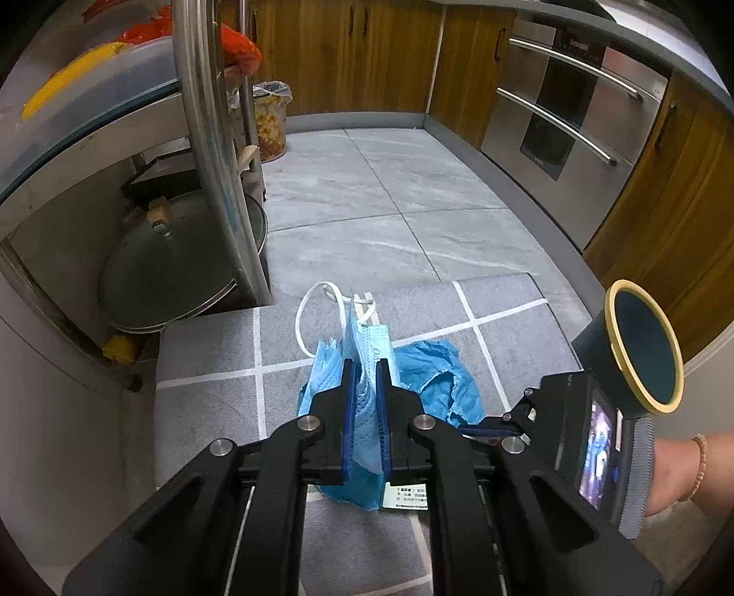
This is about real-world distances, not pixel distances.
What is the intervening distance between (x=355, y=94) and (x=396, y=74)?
229 mm

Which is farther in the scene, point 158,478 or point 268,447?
point 158,478

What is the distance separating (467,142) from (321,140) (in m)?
0.65

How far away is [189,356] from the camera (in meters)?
0.27

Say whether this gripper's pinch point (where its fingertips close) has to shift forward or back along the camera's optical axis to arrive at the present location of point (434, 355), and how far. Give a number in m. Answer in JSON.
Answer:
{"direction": "forward", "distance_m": 0.139}

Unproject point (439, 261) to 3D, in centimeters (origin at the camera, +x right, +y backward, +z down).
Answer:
(19.5, -70.8, -10.2)

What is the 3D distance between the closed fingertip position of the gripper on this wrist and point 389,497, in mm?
140

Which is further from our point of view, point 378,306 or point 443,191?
point 443,191

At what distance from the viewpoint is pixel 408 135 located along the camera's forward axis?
123.6cm

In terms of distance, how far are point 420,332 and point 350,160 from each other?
923 mm

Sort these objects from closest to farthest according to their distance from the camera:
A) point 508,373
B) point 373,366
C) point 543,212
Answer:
point 373,366
point 508,373
point 543,212

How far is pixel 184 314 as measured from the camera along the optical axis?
0.975 ft

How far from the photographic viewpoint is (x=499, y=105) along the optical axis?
758 millimetres

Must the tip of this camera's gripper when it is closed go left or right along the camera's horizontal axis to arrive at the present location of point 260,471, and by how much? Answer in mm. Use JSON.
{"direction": "left", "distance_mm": 25}

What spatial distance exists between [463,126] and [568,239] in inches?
27.22

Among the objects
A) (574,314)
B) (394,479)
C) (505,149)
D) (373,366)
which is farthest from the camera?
(505,149)

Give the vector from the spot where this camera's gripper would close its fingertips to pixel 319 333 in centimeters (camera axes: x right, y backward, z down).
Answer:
(-4.7, -16.7, 0.0)

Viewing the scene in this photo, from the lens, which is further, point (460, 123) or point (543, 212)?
point (460, 123)

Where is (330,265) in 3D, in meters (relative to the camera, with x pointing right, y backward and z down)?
(-0.082, -0.671, -0.085)

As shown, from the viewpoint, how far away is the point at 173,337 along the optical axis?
0.28 meters

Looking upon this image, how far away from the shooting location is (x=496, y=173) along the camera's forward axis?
3.019ft

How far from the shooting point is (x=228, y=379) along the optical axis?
0.26 meters

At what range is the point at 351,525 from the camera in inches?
7.37

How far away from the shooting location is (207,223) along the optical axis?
398 mm

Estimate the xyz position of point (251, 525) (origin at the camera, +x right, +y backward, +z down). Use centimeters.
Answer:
(-2.3, -4.1, 4.6)

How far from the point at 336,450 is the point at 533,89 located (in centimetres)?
103.9

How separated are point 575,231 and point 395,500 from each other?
2.749 ft
